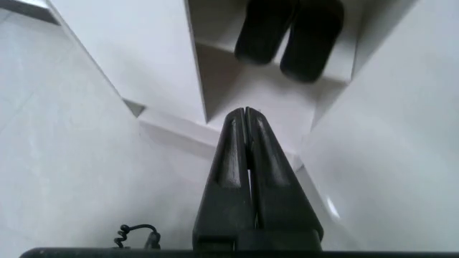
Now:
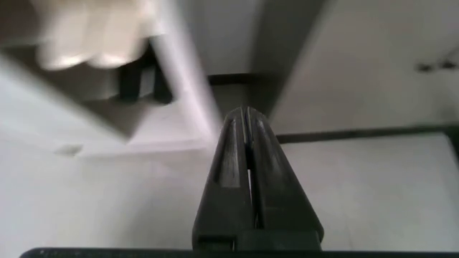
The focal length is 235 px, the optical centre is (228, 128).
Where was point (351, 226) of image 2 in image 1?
out of view
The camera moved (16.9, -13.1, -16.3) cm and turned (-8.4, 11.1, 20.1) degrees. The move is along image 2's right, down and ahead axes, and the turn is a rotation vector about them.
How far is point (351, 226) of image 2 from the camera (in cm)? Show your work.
Same point in image 1: out of view, so can't triangulate
Estimated depth ~ 87.8 cm
